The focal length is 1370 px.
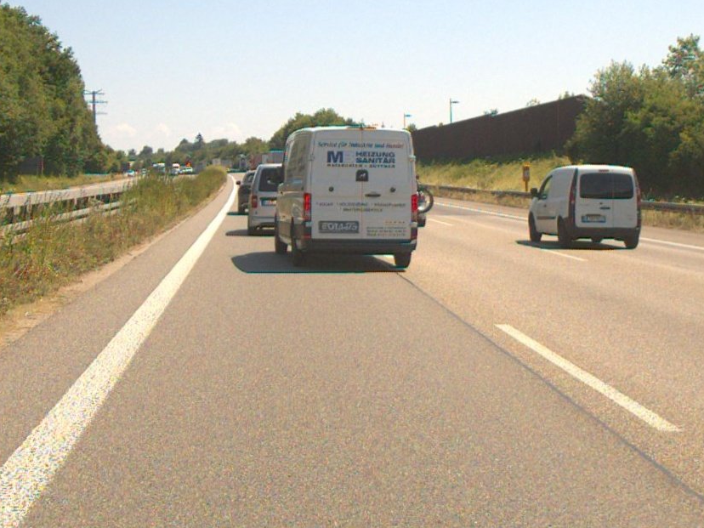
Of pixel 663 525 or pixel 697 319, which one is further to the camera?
pixel 697 319

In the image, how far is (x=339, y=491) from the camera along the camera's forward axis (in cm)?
692

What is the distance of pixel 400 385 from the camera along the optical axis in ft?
34.0

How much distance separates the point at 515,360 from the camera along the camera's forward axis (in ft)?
39.3

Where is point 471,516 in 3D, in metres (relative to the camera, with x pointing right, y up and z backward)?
(0.55, -1.11, -6.45)

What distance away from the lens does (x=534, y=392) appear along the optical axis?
10.1 m

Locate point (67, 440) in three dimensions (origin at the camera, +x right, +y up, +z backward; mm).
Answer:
(-1677, -990, -8091)

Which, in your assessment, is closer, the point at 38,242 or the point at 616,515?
the point at 616,515

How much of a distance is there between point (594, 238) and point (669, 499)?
79.6 feet

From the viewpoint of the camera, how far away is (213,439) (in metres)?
8.27

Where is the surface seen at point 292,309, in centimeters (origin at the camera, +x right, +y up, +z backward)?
(-69, -50, -1606)

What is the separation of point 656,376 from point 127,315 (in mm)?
6445

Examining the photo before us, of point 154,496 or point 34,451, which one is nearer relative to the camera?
point 154,496

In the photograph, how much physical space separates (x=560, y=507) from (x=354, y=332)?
732 cm

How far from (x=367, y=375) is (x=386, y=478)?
142 inches

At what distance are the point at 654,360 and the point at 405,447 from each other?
15.0ft

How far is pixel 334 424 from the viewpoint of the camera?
875cm

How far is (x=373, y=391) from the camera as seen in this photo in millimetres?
10084

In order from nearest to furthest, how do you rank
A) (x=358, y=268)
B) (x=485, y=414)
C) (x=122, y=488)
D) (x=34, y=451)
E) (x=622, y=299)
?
(x=122, y=488), (x=34, y=451), (x=485, y=414), (x=622, y=299), (x=358, y=268)

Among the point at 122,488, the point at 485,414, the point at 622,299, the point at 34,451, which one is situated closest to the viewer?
the point at 122,488

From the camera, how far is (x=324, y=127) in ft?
70.8

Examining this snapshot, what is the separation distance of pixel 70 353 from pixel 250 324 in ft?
9.23

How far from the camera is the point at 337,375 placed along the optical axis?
10822 millimetres
